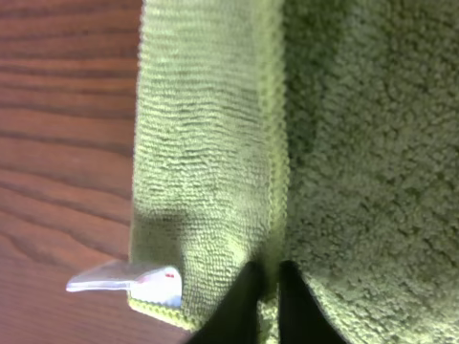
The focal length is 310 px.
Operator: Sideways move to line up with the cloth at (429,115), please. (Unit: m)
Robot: 0.040 m right
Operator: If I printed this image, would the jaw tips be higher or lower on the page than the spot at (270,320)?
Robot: higher
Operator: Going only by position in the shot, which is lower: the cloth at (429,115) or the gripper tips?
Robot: the gripper tips
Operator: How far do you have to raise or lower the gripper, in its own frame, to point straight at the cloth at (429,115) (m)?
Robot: 0.052 m up
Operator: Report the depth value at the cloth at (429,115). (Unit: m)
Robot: 0.076 m
